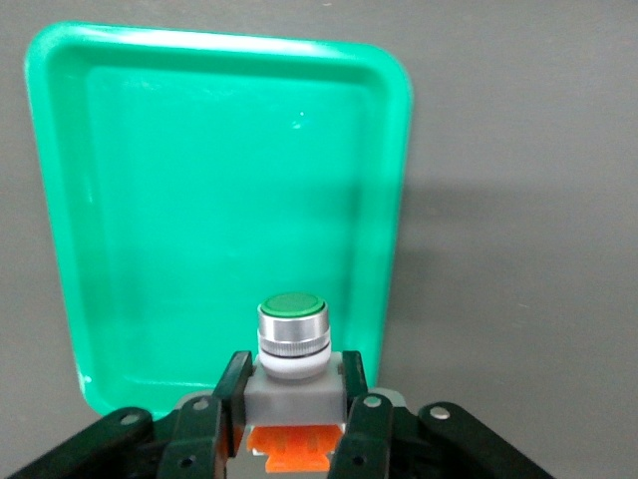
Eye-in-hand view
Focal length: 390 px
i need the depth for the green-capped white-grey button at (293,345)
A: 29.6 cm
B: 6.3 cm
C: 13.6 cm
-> C
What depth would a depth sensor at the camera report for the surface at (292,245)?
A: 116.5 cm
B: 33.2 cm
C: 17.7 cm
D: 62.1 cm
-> B
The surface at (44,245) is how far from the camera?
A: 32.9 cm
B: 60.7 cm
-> A
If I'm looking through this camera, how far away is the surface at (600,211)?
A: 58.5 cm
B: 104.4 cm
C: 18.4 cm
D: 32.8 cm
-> D
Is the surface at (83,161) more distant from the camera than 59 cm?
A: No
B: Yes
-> A
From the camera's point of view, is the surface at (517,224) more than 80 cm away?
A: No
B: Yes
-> A
